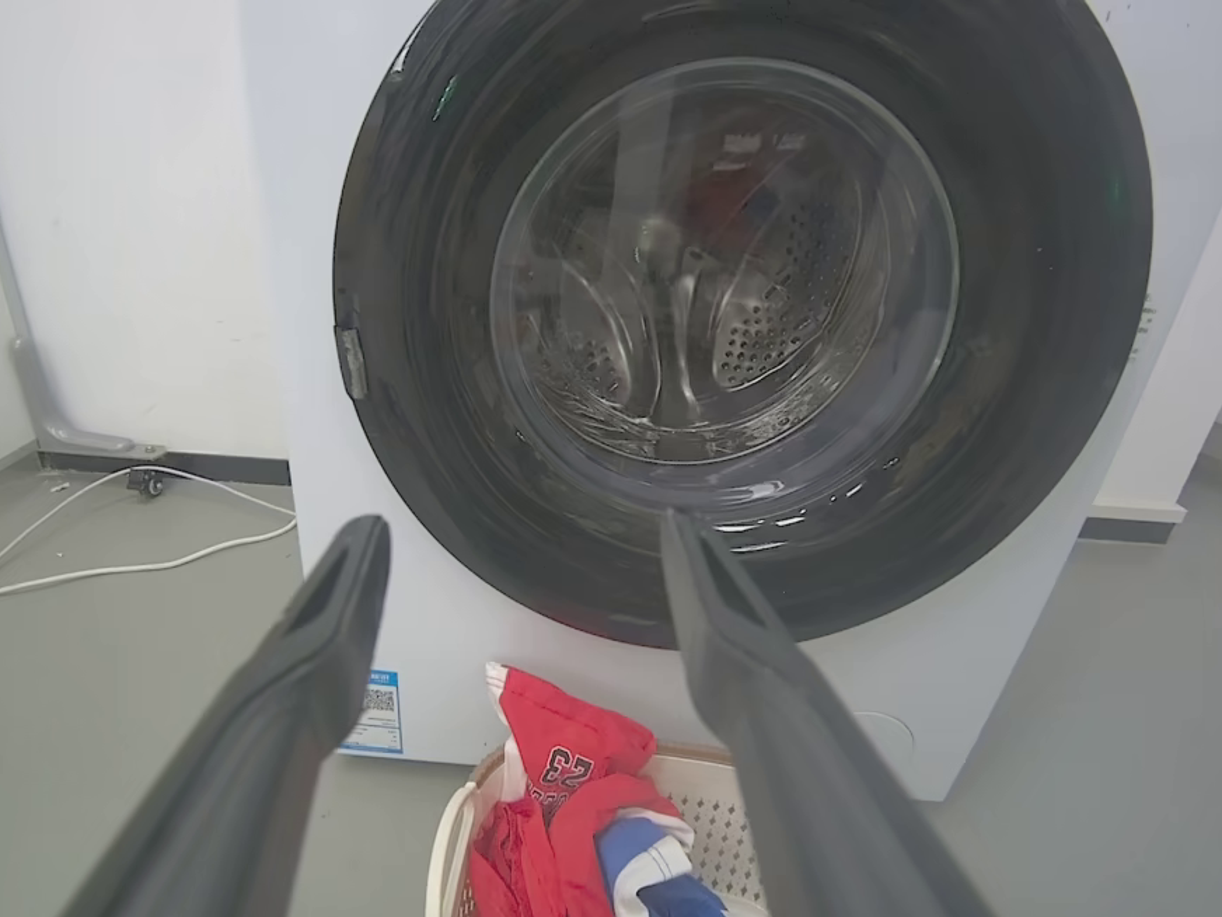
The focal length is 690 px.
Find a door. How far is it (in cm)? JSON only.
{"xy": [423, 352], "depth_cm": 45.5}
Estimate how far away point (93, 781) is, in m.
0.679
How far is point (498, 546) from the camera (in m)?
0.508
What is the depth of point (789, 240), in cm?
46.1
